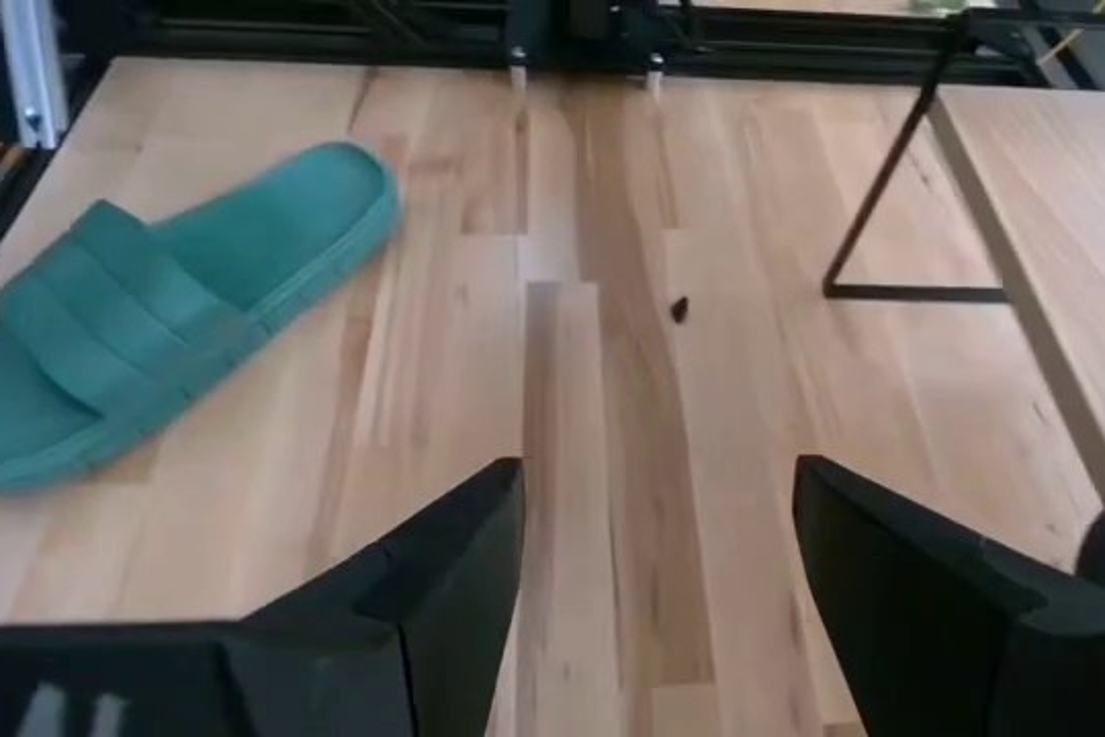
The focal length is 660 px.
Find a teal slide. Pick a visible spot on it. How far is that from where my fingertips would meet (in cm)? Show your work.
Where the fingertips would meet: pixel (670, 480), depth ~ 10.9 cm
Teal slide: pixel (154, 308), depth ~ 31.4 cm
Forward = object depth - fingertip depth = 31.4 - 10.9 = 20.5 cm
Right of the fingertips ~ -22.7 cm
Down from the fingertips ~ -4.7 cm
Distance = sqrt(forward**2 + right**2 + down**2) = sqrt(20.5**2 + (-22.7)**2 + (-4.7)**2) = 30.9 cm
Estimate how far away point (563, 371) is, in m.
0.376
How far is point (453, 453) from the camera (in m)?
0.344
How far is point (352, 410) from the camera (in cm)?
35.3
